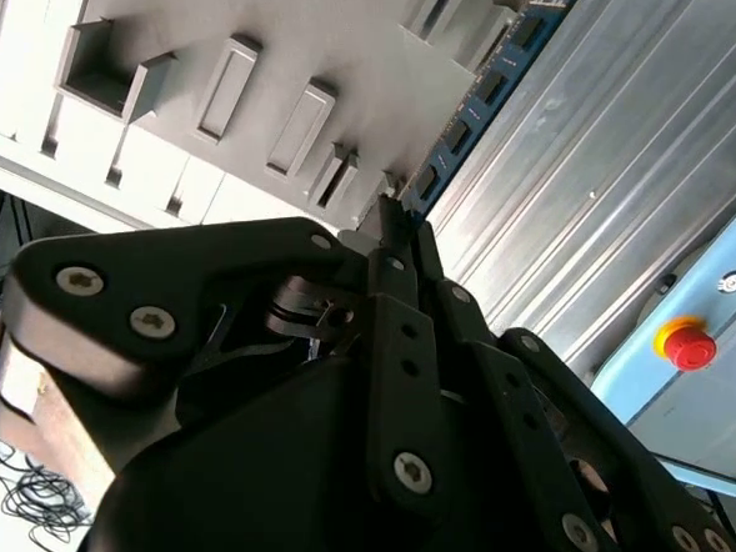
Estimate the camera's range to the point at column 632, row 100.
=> 29.8 cm
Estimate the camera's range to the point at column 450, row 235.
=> 34.0 cm
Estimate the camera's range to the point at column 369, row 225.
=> 16.0 cm
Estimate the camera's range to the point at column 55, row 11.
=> 25.8 cm
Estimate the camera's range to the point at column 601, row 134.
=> 30.7 cm
